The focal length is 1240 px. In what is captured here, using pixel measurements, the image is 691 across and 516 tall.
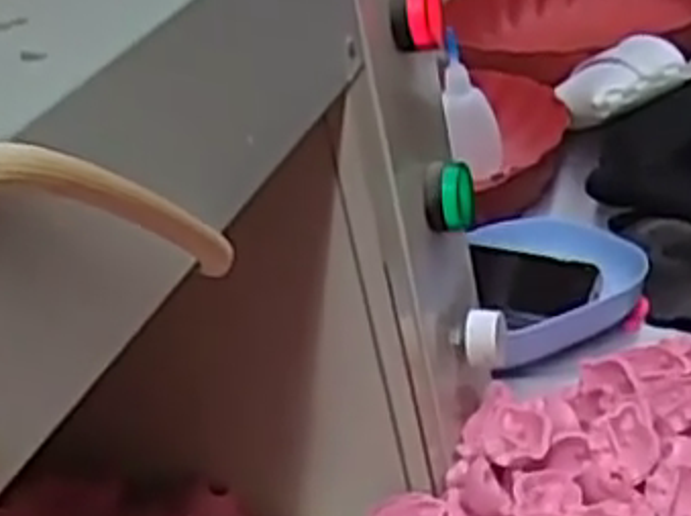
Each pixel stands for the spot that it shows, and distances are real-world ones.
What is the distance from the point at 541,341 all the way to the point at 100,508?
0.23m

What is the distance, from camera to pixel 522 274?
70.4 centimetres

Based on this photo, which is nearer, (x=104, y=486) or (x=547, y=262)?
(x=104, y=486)

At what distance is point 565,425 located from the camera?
533 mm

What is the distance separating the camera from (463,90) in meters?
0.83

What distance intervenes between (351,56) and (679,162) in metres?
0.37

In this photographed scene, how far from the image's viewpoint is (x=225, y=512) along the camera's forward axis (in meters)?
0.54

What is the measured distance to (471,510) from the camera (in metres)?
0.50

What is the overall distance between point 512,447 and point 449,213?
0.10 m

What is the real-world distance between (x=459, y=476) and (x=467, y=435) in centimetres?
3.1

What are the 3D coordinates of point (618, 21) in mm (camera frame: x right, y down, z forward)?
(245, -213, 1095)

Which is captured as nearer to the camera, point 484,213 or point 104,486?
point 104,486

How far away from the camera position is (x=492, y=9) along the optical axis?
42.95 inches

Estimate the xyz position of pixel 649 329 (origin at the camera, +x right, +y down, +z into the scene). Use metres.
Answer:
(0.163, 0.038, 0.650)

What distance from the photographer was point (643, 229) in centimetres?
69.6

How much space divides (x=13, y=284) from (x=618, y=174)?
1.762ft

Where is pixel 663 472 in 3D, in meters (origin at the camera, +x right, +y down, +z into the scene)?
(0.128, 0.086, 0.487)

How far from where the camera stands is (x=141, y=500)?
53.2 centimetres

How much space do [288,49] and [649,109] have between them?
0.41m

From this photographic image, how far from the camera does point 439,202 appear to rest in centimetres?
50.3
